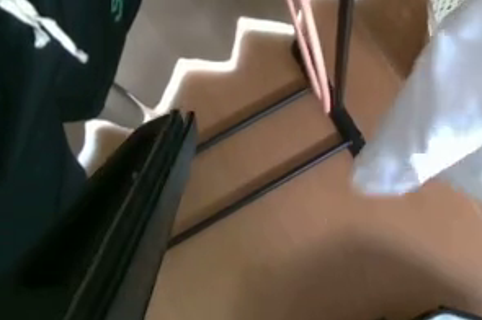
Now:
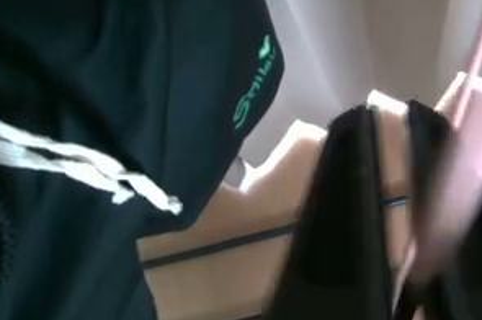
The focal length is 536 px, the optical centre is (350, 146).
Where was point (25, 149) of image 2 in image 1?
out of view
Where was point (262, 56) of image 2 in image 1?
out of view
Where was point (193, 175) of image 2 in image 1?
[90, 54]
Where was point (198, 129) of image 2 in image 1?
[83, 10]
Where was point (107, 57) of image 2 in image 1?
out of view
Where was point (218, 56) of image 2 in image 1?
out of view
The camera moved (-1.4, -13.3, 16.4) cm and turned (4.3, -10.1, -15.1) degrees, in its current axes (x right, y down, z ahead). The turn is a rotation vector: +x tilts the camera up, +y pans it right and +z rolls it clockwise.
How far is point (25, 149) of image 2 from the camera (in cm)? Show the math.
In image 1: out of view, so can't triangulate
Depth ≈ 22.5 cm
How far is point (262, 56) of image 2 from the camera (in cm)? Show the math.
In image 1: out of view, so can't triangulate
Depth ≈ 48.0 cm
